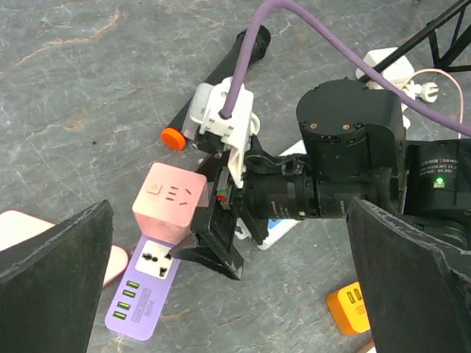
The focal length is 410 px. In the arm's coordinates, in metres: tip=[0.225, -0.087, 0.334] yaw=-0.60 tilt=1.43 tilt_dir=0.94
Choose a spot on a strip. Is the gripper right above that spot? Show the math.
Strip: pixel (138, 297)
Going straight down, the gripper lands at: (181, 339)
Error right in the picture ≈ -0.046 m
Error up in the picture ≈ 0.034 m
Picture right, in the arm's axes = (cos(yaw), sin(yaw)) = (cos(-0.60), sin(-0.60)) = (0.825, -0.565)
Picture up, in the arm's axes = (-sin(yaw), cos(yaw)) = (0.565, 0.825)
Move = error right × picture right + error up × picture up = -0.046 × (0.825, -0.565) + 0.034 × (0.565, 0.825) = (-0.019, 0.054) m
Target = tip + move = (0.225, -0.087) + (-0.019, 0.054) = (0.206, -0.033) m
Length of the move = √((-0.019)² + 0.054²) = 0.057 m
Lined up (within 0.02 m)? 0.057 ≥ 0.02, so no
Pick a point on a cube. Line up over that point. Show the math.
Cube: pixel (170, 202)
Going straight down, the gripper lands at: (181, 339)
Error right in the picture ≈ -0.022 m
Error up in the picture ≈ 0.110 m
Picture right, in the arm's axes = (cos(yaw), sin(yaw)) = (cos(-0.60), sin(-0.60)) = (0.825, -0.565)
Picture up, in the arm's axes = (-sin(yaw), cos(yaw)) = (0.565, 0.825)
Move = error right × picture right + error up × picture up = -0.022 × (0.825, -0.565) + 0.110 × (0.565, 0.825) = (0.044, 0.103) m
Target = tip + move = (0.225, -0.087) + (0.044, 0.103) = (0.269, 0.016) m
Length of the move = √(0.044² + 0.103²) = 0.112 m
Already lined up (within 0.02 m)? 0.112 ≥ 0.02, so no
